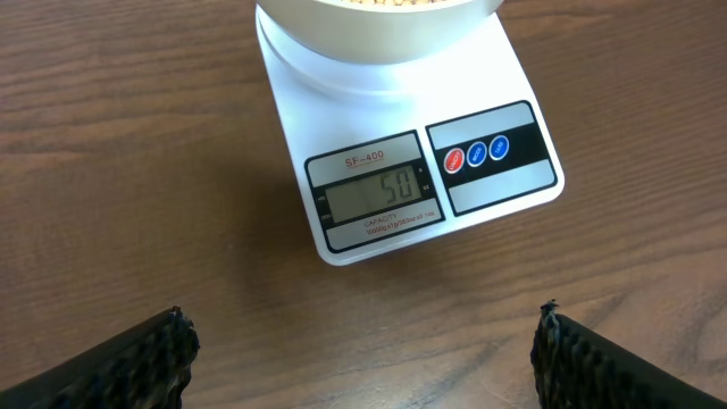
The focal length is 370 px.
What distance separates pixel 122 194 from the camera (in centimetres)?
21.9

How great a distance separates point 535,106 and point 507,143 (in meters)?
0.031

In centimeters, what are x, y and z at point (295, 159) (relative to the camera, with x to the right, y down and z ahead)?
(-3.9, -2.6, 20.7)

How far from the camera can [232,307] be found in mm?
205

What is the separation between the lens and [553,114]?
0.245 meters

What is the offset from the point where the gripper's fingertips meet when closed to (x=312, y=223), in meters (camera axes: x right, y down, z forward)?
(-0.028, -0.024, 0.107)

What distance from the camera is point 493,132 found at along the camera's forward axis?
0.714 feet

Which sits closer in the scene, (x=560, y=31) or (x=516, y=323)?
(x=516, y=323)

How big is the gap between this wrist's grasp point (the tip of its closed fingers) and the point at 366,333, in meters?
0.116

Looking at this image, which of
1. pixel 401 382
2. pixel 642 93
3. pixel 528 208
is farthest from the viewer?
pixel 642 93

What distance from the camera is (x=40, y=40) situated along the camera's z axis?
244mm

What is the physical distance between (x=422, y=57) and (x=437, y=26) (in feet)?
0.110

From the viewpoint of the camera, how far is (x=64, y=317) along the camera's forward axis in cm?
20.0

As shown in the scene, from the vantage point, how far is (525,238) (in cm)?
22.2

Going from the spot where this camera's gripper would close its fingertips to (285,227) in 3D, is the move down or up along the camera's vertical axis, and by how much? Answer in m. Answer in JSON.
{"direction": "up", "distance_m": 0.020}

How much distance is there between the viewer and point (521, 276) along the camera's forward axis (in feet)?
0.709

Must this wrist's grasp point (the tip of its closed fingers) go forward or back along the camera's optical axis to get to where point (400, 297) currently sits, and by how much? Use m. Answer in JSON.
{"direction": "forward", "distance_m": 0.115}

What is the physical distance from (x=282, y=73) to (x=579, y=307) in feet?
0.727

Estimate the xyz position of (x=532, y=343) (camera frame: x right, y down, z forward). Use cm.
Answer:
(9.4, 7.8, 20.7)

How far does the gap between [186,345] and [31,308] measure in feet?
0.563

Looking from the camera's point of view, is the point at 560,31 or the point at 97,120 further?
the point at 560,31

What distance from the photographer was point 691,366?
0.207 metres

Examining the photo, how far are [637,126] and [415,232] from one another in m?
0.174

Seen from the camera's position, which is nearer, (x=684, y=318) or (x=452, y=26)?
(x=452, y=26)

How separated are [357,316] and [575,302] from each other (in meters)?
0.127

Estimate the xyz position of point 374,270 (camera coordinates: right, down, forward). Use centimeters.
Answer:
(0.5, 3.8, 21.4)

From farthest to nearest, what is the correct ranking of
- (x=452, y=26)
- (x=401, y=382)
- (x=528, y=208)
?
(x=528, y=208)
(x=401, y=382)
(x=452, y=26)
